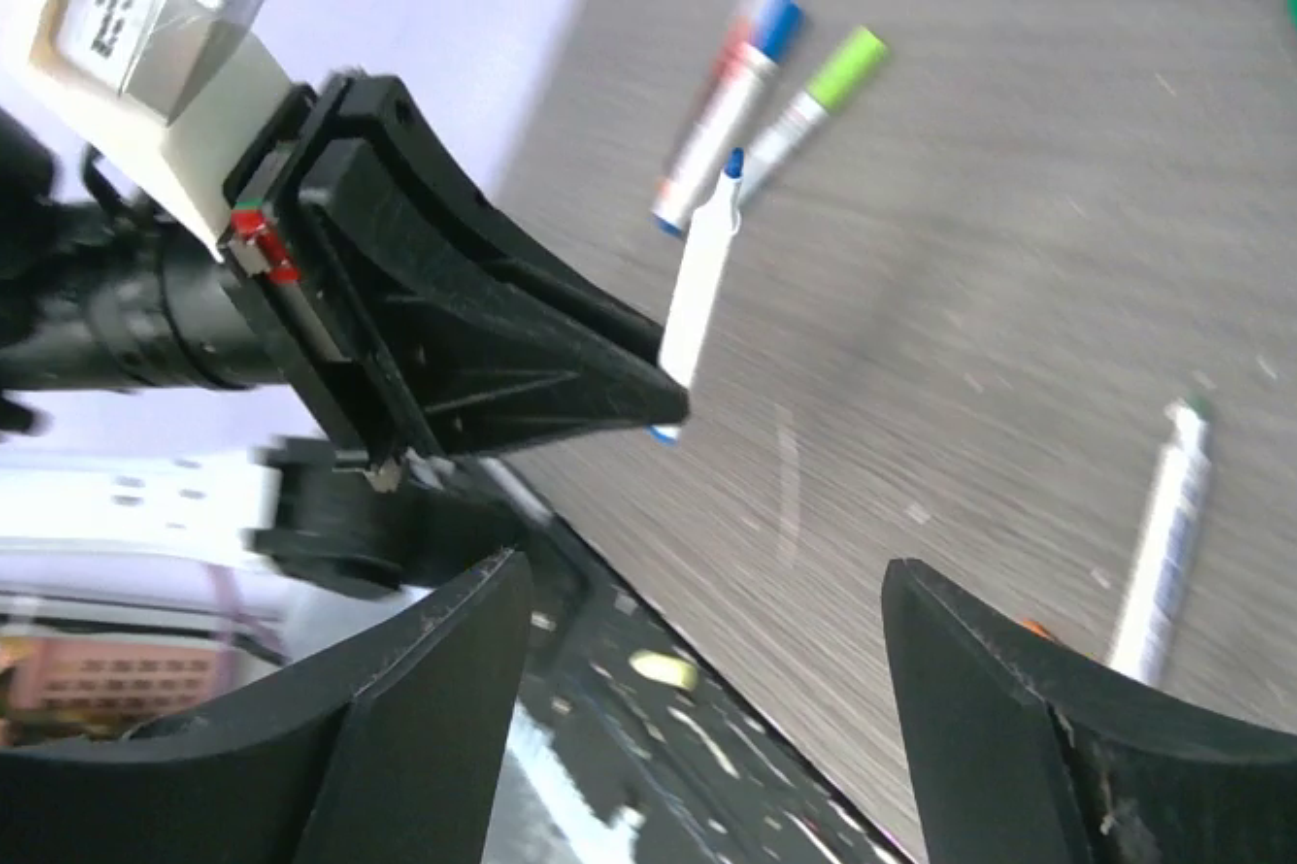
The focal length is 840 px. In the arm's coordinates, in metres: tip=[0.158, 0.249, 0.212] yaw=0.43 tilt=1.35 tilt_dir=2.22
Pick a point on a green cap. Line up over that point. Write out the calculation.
Green cap: at (863, 49)
Where the gripper would land: (1115, 689)
Error right in the picture ≈ -0.056 m
Error up in the picture ≈ 0.315 m
Picture right, in the arm's axes = (cos(yaw), sin(yaw)) = (cos(0.43), sin(0.43)) = (0.909, 0.417)
Picture up, in the arm's axes = (-sin(yaw), cos(yaw)) = (-0.417, 0.909)
Move = error right × picture right + error up × picture up = -0.056 × (0.909, 0.417) + 0.315 × (-0.417, 0.909) = (-0.182, 0.263) m
Goal = tip + move = (0.158, 0.249) + (-0.182, 0.263) = (-0.024, 0.512) m
Length of the move = √((-0.182)² + 0.263²) = 0.320 m
Lined up already (within 0.02 m)? 0.320 ≥ 0.02, so no
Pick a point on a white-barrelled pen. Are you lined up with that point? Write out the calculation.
White-barrelled pen: at (713, 224)
Where the gripper would land: (1115, 689)
Error right in the picture ≈ -0.020 m
Error up in the picture ≈ 0.101 m
Picture right, in the arm's axes = (cos(yaw), sin(yaw)) = (cos(0.43), sin(0.43)) = (0.909, 0.417)
Picture up, in the arm's axes = (-sin(yaw), cos(yaw)) = (-0.417, 0.909)
Move = error right × picture right + error up × picture up = -0.020 × (0.909, 0.417) + 0.101 × (-0.417, 0.909) = (-0.060, 0.083) m
Goal = tip + move = (0.158, 0.249) + (-0.060, 0.083) = (0.098, 0.332) m
Length of the move = √((-0.060)² + 0.083²) = 0.102 m
Lined up (within 0.02 m)? 0.102 ≥ 0.02, so no
